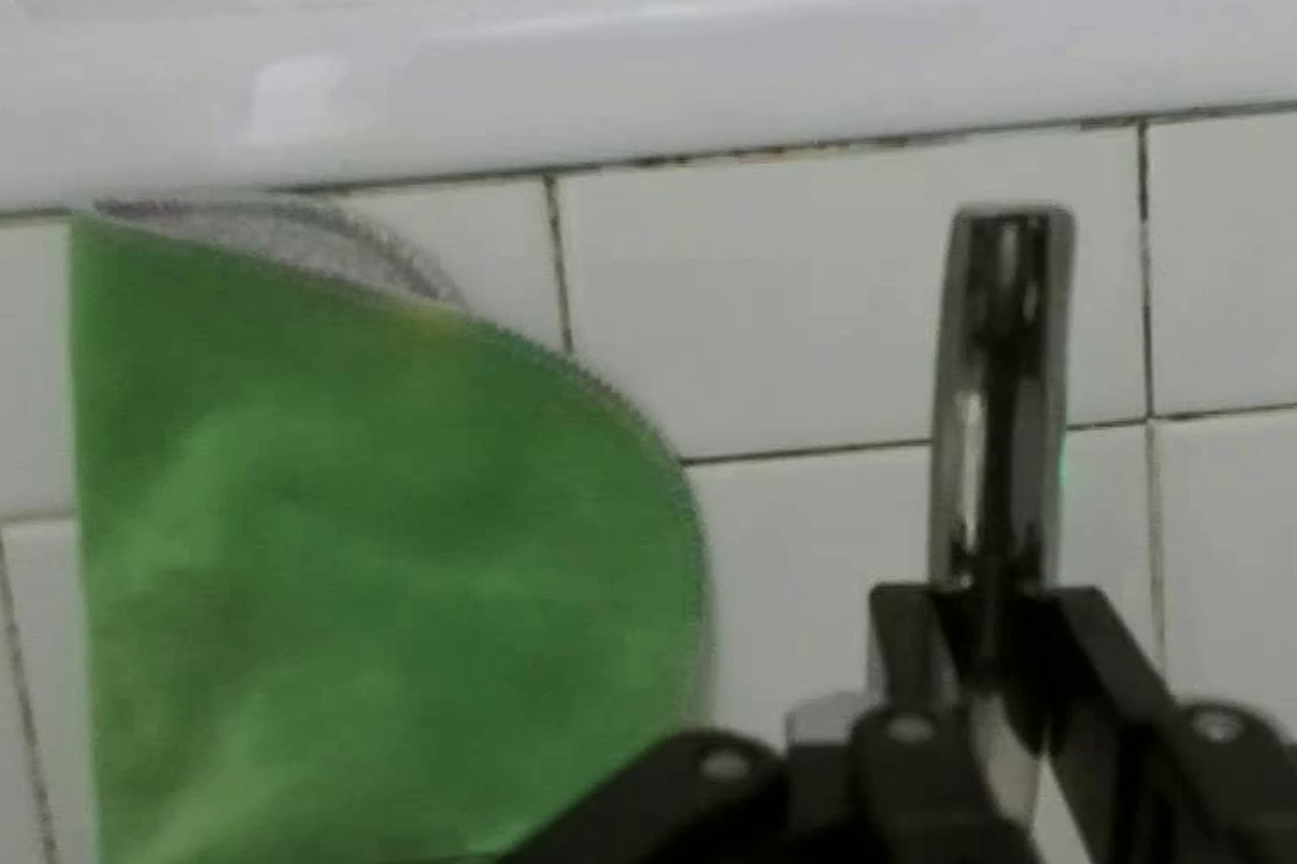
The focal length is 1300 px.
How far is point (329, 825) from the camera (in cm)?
22.4
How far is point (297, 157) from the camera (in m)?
0.237
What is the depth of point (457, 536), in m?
0.238
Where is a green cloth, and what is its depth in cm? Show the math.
Pixel: (393, 548)
Opposite edges: (83, 579), (703, 547)
Apparent size = sqrt((703 - 83)^2 + (579 - 547)^2) = 621 px
Physical size: about 11.0 cm
Distance from the camera = focal length * physical size / apparent size = 1300 * 11.0 / 621 = 23.0 cm
